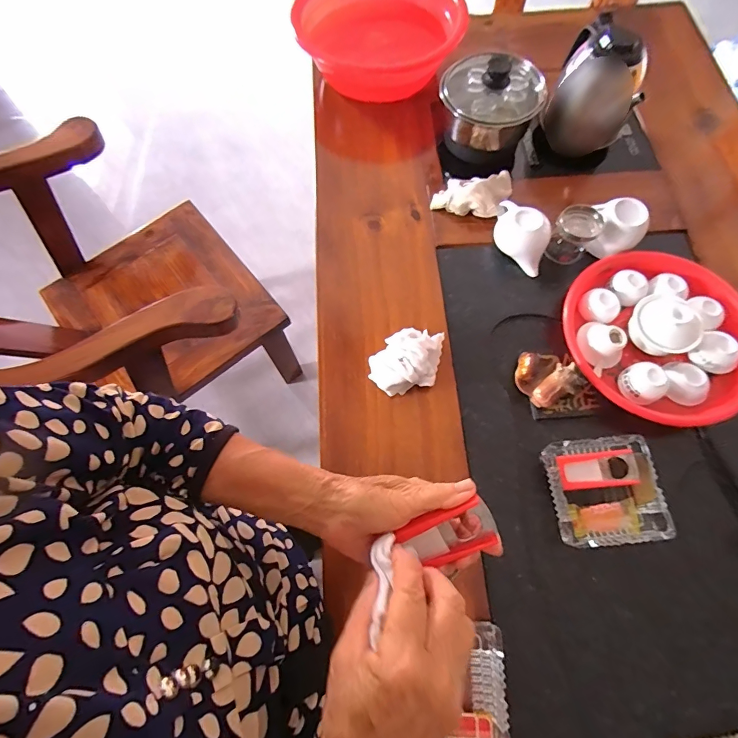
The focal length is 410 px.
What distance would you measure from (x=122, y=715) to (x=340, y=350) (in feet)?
1.467

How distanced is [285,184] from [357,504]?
1.718 meters

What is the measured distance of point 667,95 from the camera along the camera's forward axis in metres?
0.768

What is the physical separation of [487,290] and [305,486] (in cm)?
44.3

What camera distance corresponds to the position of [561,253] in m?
0.627

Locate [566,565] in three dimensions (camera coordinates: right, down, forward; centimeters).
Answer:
(23.7, 23.7, 49.4)

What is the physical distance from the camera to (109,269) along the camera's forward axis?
106.1 cm

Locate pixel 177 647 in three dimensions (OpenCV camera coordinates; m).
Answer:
(-0.111, 0.162, 0.240)

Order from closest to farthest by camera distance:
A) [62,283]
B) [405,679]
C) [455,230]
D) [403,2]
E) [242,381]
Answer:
1. [405,679]
2. [455,230]
3. [403,2]
4. [62,283]
5. [242,381]

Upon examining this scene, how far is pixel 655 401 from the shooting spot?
1.817 feet

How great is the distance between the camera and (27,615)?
0.186m

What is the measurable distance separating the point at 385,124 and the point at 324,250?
328 mm

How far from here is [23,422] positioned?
0.247 metres

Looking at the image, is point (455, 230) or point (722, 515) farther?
point (455, 230)

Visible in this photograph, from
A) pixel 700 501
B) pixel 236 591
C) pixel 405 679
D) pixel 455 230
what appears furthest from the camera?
pixel 455 230

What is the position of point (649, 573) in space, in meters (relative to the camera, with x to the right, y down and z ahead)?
(0.331, 0.241, 0.485)

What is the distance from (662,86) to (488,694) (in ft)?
3.372

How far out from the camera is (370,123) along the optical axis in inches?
31.13

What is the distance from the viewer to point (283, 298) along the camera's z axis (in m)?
1.464

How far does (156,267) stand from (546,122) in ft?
3.124

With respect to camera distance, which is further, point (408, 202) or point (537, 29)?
point (537, 29)

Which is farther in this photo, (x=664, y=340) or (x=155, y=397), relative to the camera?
(x=664, y=340)

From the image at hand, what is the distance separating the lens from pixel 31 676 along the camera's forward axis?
0.173m
